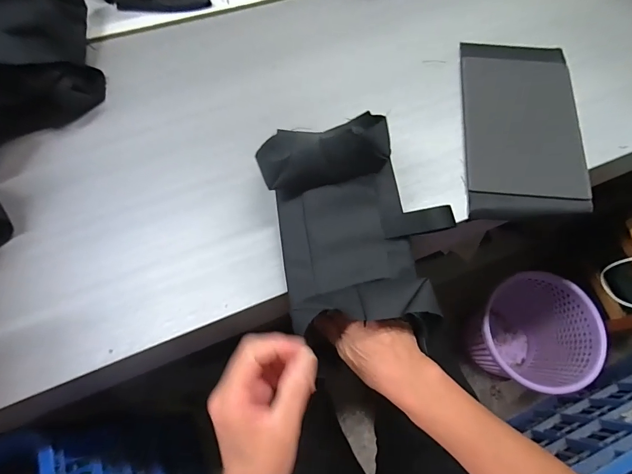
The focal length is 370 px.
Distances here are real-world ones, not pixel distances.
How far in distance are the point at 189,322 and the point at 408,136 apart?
1.199 ft

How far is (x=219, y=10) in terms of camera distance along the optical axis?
58.0 cm

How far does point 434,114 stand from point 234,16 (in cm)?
33.3

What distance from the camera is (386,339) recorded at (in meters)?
0.37

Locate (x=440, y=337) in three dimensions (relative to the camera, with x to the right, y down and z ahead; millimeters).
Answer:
(377, 302, 1105)

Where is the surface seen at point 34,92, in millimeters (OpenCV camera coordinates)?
(-342, -176, 471)

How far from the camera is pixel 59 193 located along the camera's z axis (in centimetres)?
47.3

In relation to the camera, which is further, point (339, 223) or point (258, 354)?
point (339, 223)

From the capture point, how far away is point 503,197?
451 millimetres

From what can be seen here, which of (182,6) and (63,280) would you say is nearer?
(63,280)

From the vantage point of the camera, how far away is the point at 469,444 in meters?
0.33

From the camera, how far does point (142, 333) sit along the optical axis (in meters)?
0.42

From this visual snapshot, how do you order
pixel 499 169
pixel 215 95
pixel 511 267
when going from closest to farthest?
pixel 499 169
pixel 215 95
pixel 511 267

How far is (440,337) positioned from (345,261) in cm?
82.0

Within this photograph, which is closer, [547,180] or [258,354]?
[258,354]

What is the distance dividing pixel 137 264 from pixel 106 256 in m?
0.04

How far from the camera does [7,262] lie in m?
0.46

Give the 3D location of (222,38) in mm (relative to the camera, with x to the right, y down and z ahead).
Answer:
(-137, -293, 558)

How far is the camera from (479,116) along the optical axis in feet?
1.65

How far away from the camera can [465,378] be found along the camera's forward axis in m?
1.07

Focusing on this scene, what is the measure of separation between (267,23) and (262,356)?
1.615ft

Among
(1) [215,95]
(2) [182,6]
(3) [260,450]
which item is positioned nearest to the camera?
(3) [260,450]

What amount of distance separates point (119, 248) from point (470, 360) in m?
0.99
